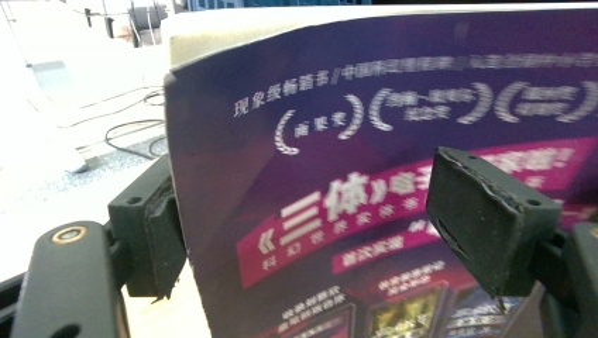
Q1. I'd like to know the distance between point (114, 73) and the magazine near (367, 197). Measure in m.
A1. Around 1.944 m

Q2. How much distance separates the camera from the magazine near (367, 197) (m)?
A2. Around 0.115 m

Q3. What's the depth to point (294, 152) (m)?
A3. Around 0.099 m

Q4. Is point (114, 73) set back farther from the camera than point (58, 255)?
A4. Yep

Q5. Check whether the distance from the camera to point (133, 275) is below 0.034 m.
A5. Nope

